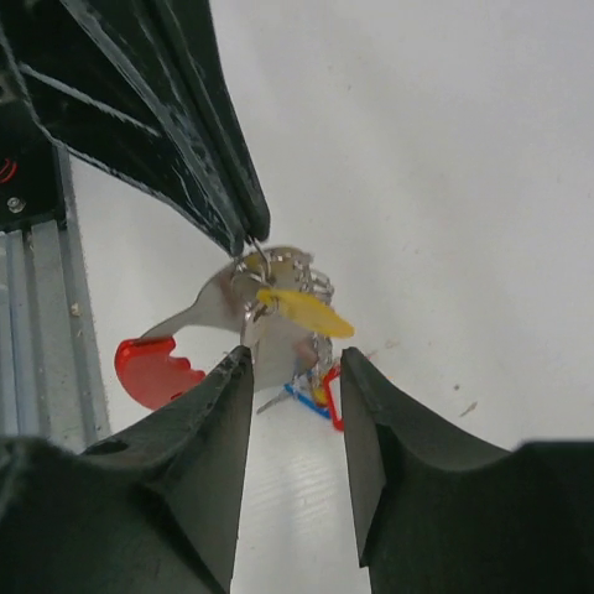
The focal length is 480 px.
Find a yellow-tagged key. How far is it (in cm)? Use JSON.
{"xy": [297, 306], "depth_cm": 16.5}
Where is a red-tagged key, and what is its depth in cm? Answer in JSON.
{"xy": [155, 378], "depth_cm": 18.0}
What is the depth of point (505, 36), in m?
0.494
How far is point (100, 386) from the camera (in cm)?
33.9
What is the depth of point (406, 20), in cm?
51.2
